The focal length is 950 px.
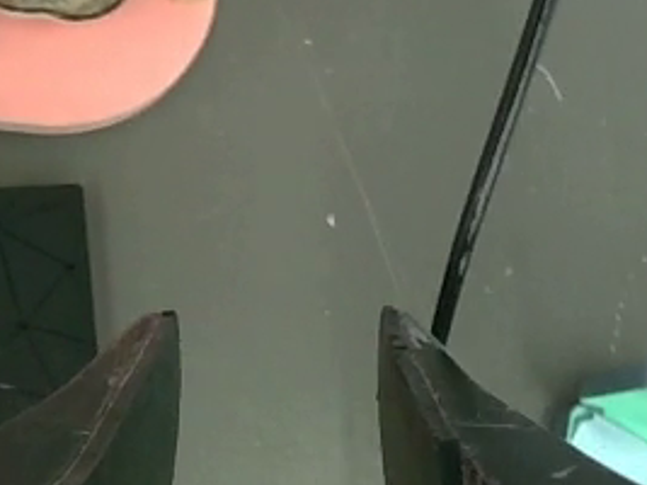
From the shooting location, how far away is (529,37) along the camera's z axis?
61.2 cm

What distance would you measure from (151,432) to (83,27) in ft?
1.295

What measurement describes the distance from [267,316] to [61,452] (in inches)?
16.64

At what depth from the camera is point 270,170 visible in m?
0.530

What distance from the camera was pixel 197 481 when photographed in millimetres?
480

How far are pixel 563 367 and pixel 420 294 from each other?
0.099 meters

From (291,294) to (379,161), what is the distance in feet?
0.320

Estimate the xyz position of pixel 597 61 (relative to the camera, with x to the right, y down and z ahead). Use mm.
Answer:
(179, -119, 627)

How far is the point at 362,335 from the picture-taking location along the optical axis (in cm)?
52.8

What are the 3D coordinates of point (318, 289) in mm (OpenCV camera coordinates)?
(-3, 26, 525)

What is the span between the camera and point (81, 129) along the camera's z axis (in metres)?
0.483

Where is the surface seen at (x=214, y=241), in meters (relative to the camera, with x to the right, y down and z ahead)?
(-0.059, -0.001, 0.510)

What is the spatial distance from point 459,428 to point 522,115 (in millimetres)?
521

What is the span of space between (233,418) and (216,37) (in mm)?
213

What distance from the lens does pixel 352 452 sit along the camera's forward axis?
0.512 m

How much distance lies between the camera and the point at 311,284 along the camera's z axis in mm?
524

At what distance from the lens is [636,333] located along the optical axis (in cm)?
59.2

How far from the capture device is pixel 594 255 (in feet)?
1.947
